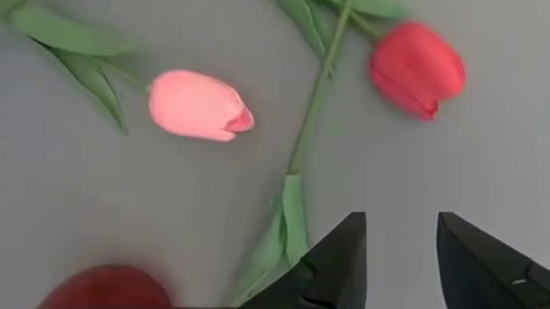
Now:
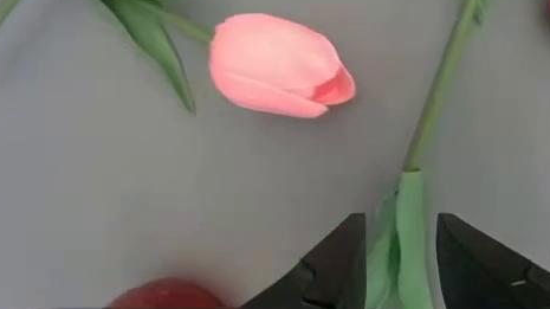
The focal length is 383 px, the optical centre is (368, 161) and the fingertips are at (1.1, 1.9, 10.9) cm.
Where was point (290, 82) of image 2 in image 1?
[208, 117]
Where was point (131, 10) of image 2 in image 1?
[76, 60]
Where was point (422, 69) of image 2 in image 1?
[298, 108]
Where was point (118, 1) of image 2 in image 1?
[67, 53]
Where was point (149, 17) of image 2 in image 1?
[90, 65]
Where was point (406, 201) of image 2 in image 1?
[289, 194]
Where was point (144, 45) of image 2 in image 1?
[87, 85]
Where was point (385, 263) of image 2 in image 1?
[277, 236]
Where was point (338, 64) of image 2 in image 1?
[242, 106]
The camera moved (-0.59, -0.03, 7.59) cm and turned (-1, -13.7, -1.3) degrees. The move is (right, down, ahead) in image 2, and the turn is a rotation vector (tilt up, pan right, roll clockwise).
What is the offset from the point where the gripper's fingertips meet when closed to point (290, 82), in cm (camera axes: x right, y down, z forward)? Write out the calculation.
Match in image 1: (208, 117)
Lens distortion: small
Without the rotation = (208, 117) rotated by (1, 13.7, 1.3) degrees = (308, 111)
Parallax in y = 111 - 82 = 29 px
Pixels from centre = 111 - 161 = -50 px
Depth = (focal length * move down - pixels from centre * move ahead) / parallax = (383 * (-0.03) - (-50) * 7.59) / 29 = (-11.49 - (-379.5)) / 29 = 368.01 / 29 = 12.7 cm
Right of the camera = (x - centre x) * depth / focal length = (290 - 368) * 12.7 / 383 = -2.6 cm
Down from the camera = (y - centre y) * depth / focal length = (82 - 161) * 12.7 / 383 = -2.6 cm
From the fingertips = (right, down, depth) - fingertips = (-2.6, -2.6, 12.7) - (1.1, 1.9, 10.9) = (-3.7, -4.5, 1.8) cm
Would closing now pinch that exact spot? no
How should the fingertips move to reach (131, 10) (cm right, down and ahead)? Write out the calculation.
Match in image 1: (76, 60)
Lens distortion: small
Without the rotation = (76, 60) rotated by (1, 13.7, 1.3) degrees = (202, 62)
Parallax in x = 202 - 131 = 71 px
Pixels from centre = 202 - 368 = -166 px
Depth = (focal length * move right - pixels from centre * move ahead) / parallax = (383 * (-0.59) - (-166) * 7.59) / 71 = (-225.97 - (-1259.94)) / 71 = 1033.97 / 71 = 14.6 cm
Right of the camera ~ -9.2 cm
Down from the camera ~ -5.8 cm
From the fingertips = (right, down, depth) - fingertips = (-9.2, -5.8, 14.6) - (1.1, 1.9, 10.9) = (-10.3, -7.7, 3.7) cm
Would closing now pinch that exact spot? no
